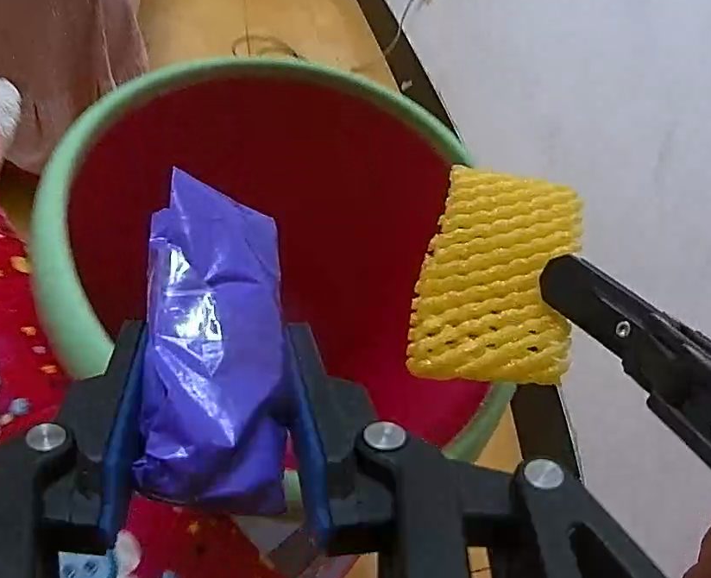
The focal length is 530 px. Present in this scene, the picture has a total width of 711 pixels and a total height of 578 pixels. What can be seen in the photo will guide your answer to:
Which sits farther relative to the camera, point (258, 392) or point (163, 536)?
point (163, 536)

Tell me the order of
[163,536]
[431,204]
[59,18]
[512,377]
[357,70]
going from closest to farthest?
1. [163,536]
2. [512,377]
3. [431,204]
4. [59,18]
5. [357,70]

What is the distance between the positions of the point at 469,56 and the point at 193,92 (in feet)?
3.96

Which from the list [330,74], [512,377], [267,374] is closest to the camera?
[267,374]

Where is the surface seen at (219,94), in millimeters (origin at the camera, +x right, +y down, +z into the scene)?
(-74, -108, 275)

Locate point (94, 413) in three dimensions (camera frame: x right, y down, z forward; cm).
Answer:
(-4.2, 2.2, 8.0)

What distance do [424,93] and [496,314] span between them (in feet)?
4.67

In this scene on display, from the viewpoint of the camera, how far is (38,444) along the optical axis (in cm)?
7.0

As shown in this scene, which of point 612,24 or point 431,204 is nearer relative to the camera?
point 431,204

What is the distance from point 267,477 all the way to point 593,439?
3.112 ft

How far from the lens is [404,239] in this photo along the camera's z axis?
1.140 ft

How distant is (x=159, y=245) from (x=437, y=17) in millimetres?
1560

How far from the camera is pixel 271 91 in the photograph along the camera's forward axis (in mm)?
291

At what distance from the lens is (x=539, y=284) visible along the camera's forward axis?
7.22 inches

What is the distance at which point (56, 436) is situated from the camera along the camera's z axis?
7.3 centimetres

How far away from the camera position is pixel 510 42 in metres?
1.15

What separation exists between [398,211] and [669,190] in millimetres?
691

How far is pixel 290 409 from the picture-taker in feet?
0.33

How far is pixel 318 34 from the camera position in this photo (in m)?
1.60

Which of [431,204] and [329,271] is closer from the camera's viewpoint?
[431,204]

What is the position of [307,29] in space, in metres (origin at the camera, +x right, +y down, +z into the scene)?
(-0.130, -0.840, 1.584)

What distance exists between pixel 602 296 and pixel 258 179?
233mm

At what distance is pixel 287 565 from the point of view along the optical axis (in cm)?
39.5
